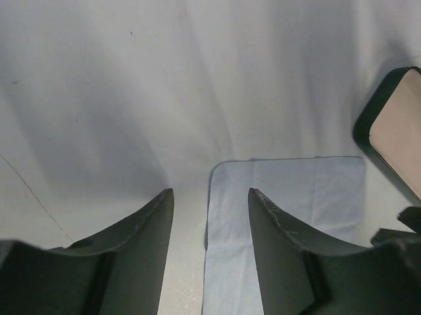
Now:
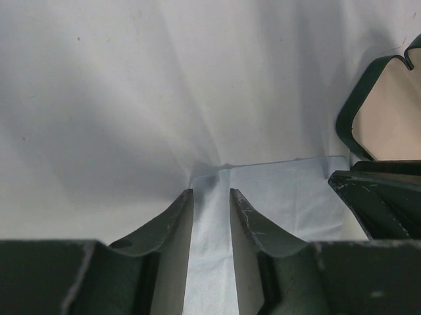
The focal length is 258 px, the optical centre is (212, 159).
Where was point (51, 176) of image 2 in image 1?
[99, 155]
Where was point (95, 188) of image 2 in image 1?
[135, 170]
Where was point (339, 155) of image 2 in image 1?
[355, 156]
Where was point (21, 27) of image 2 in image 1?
[88, 21]
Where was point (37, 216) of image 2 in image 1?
[83, 191]
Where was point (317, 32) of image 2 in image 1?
[341, 40]
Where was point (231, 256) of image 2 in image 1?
[251, 246]
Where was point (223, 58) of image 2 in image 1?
[256, 59]
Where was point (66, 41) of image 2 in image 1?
[123, 35]
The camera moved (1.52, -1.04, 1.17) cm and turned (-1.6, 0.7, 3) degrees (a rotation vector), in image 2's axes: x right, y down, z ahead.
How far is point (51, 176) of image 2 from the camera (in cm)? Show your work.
Match in image 1: (99, 155)
Lens distortion: small
Corrected for the turn = (99, 155) rotated by (1.6, -0.7, -3) degrees = (95, 154)
Shift in x = 95 - 51 = 44 px
Pixels from centre = 95 - 212 = -117 px
Depth = (focal length × move right - pixels from centre × move ahead) / shift = (258 × 1.52 - (-117) × 1.17) / 44 = (392.16 - (-136.89)) / 44 = 529.05 / 44 = 12.0 cm
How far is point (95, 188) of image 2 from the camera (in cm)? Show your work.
Match in image 1: (135, 170)
Lens distortion: small
Corrected for the turn = (135, 170) rotated by (1.6, -0.7, -3) degrees = (132, 167)
Shift in x = 132 - 95 = 37 px
Pixels from centre = 132 - 212 = -80 px
Depth = (focal length × move right - pixels from centre × move ahead) / shift = (258 × 1.52 - (-80) × 1.17) / 37 = (392.16 - (-93.6)) / 37 = 485.76 / 37 = 13.1 cm
